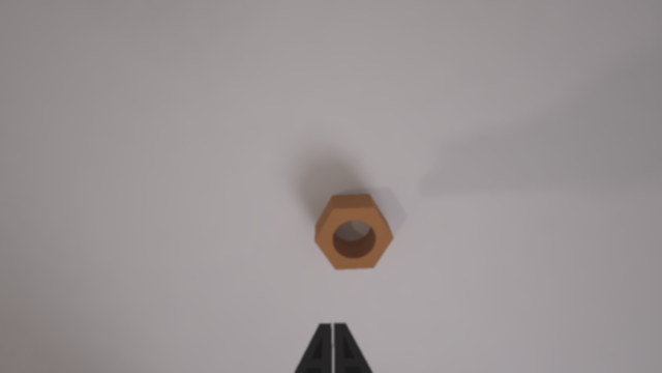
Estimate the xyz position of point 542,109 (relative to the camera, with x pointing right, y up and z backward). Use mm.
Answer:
(117, 42, -192)

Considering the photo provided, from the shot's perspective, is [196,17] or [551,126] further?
[551,126]

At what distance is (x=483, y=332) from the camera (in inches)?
9.69

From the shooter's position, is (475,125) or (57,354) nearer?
(475,125)

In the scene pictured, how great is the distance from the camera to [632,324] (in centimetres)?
24.7

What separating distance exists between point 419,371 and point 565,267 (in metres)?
0.125

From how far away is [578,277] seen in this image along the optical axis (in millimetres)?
232

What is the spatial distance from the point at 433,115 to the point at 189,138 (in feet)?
0.444

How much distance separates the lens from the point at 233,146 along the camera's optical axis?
0.195 metres

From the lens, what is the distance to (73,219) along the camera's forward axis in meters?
0.208

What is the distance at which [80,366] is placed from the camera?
0.248 m

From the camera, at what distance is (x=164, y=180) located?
0.201 m

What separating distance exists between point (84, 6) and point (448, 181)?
0.210m

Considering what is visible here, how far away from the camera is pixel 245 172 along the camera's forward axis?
0.201m

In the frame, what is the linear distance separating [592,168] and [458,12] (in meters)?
0.121

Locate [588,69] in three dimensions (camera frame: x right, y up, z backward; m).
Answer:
(0.137, 0.062, -0.185)

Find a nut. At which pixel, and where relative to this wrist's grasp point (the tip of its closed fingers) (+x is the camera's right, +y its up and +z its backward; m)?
(357,249), offset (0.015, 0.014, -0.086)

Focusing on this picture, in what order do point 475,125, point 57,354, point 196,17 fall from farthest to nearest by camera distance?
point 57,354 → point 475,125 → point 196,17
